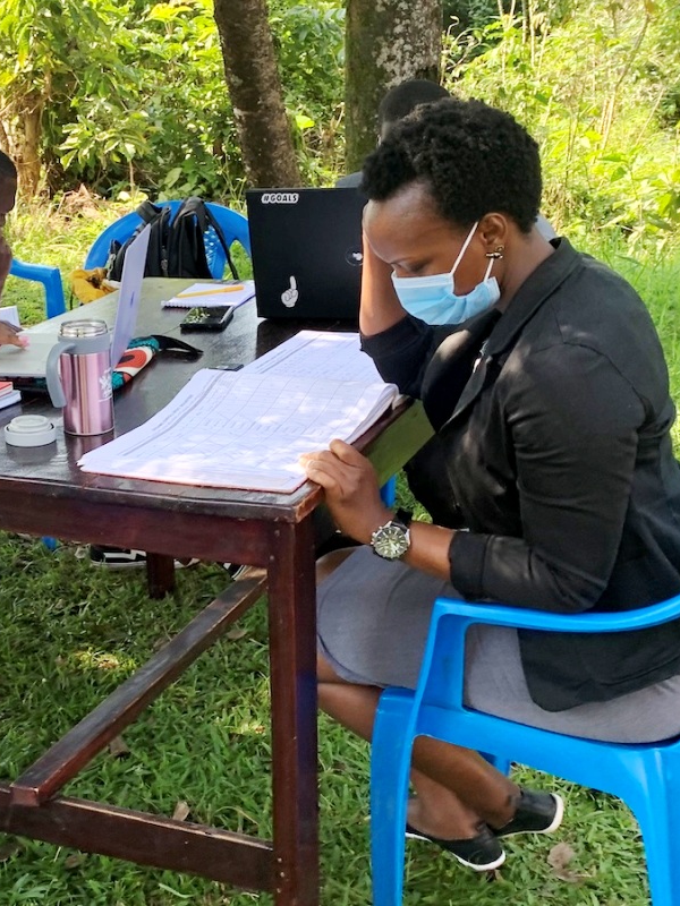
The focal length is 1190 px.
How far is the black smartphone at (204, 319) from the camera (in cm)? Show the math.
Opposite edges: (182, 320), (232, 319)
Physical size parallel to the image plane ≈ 11.9 cm
Size in pixels = √((232 - 182)² + (320 - 319)²) = 50 px
Depth = focal length × physical size / size in pixels = 1190 × 11.9 / 50 = 283.2 cm
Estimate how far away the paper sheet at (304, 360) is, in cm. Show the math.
Opposite edges: (242, 370), (382, 379)
Physical size parallel to the image plane ≈ 29.0 cm
Size in pixels = √((382 - 242)² + (379 - 370)²) = 140 px
Depth = focal length × physical size / size in pixels = 1190 × 29.0 / 140 = 246.5 cm
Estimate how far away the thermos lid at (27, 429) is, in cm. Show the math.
Opposite edges: (4, 431), (56, 431)
Physical size parallel to the image plane ≈ 8.8 cm
Size in pixels = 56 - 4 = 52 px
Depth = focal length × physical size / size in pixels = 1190 × 8.8 / 52 = 201.4 cm
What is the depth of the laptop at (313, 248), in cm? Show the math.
Opposite edges: (305, 188), (305, 322)
Physical size parallel to the image plane ≈ 30.8 cm
Size in pixels = 322 - 188 = 134 px
Depth = focal length × physical size / size in pixels = 1190 × 30.8 / 134 = 273.5 cm
